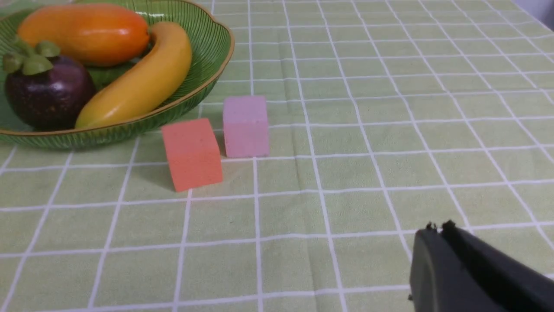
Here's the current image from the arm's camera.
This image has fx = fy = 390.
**Question:** How much is the width of the orange cube seen at (189, 137)?
**Answer:** 3.5 cm

**Question:** How far away from the viewer does the banana seen at (149, 82) sit?
**Answer:** 33.7 cm

